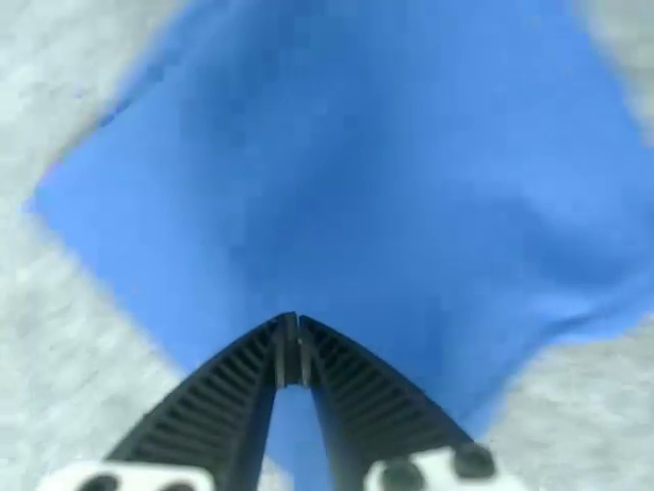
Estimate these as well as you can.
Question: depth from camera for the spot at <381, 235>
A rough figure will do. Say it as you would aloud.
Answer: One hundred forty-four millimetres.

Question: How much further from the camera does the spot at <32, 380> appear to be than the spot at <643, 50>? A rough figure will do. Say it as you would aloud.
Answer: Fifty-seven millimetres.

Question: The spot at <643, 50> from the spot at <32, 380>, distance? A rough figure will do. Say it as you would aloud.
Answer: Two hundred eighteen millimetres.

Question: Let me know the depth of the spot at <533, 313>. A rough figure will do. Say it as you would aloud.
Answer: One hundred fifty millimetres.

